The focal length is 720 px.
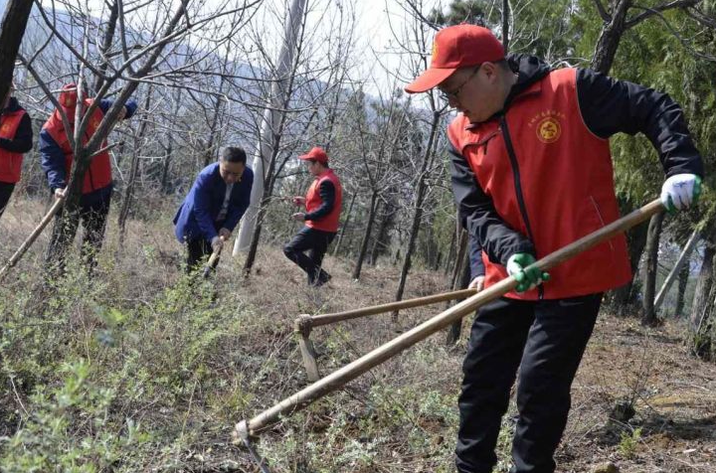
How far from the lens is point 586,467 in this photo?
349 cm

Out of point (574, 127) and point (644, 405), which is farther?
point (644, 405)

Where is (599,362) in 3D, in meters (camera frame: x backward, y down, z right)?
(-6.14, 1.08, 2.06)

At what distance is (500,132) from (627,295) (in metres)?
9.81

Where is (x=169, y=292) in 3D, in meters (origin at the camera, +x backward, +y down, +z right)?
(-3.94, 0.31, -1.03)

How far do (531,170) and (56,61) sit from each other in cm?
744

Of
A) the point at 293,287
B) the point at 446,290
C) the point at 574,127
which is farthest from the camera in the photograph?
the point at 446,290

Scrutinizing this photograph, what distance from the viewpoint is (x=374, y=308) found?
10.8 ft

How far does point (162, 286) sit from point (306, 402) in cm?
325

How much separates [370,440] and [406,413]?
0.27m

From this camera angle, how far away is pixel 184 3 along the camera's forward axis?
4379mm

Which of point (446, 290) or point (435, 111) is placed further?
point (446, 290)

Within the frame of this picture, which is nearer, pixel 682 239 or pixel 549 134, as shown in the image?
pixel 549 134

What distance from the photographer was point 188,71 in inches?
193

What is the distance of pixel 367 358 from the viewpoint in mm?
2552

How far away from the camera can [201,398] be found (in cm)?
360

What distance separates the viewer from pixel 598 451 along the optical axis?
3.71m

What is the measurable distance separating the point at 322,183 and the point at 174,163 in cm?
1142

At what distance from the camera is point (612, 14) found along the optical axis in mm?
4070

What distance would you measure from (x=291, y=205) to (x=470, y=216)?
1412 cm

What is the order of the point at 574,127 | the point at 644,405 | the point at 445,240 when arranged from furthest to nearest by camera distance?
1. the point at 445,240
2. the point at 644,405
3. the point at 574,127

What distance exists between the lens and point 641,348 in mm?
7402

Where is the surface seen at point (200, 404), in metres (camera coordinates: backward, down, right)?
(-3.54, 0.83, -0.78)
